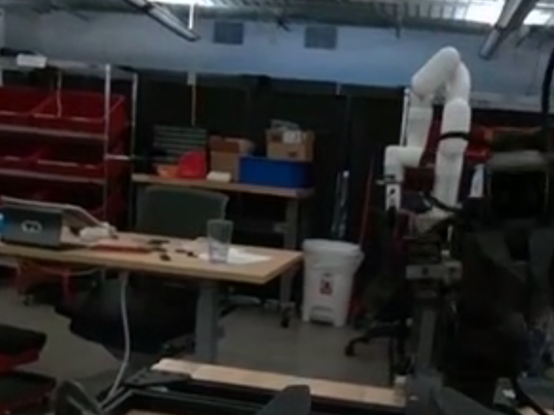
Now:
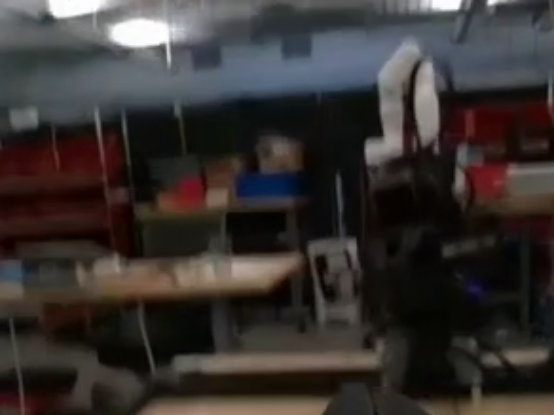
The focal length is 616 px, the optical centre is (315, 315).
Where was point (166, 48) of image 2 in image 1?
[189, 12]
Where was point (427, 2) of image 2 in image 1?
[462, 12]
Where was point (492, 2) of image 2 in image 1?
[528, 23]
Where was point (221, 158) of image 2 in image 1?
[229, 136]
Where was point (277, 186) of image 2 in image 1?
[283, 174]
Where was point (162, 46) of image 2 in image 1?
[185, 9]
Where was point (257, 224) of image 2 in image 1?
[255, 209]
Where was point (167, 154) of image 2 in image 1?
[175, 123]
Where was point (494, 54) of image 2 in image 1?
[520, 77]
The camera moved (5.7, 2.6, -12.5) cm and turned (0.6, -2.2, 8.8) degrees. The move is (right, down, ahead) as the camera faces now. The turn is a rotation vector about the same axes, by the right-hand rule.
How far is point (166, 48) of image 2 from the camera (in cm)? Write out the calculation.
Same point in image 1: (189, 12)
Lens distortion: small
With the camera's turn undone = (189, 12) rotated by (-0.6, 2.2, -8.8) degrees = (170, 43)
Shift in y = 43 − 48 = -5 px, too small to triangulate
Estimated depth ≈ 471.3 cm
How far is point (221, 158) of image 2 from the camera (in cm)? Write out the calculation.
Same point in image 1: (229, 136)
Lens distortion: small
With the camera's turn undone = (229, 136) rotated by (-0.6, 2.2, -8.8) degrees = (228, 157)
Shift in x = 228 − 221 = 7 px, too small to triangulate
Estimated depth ≈ 478.1 cm
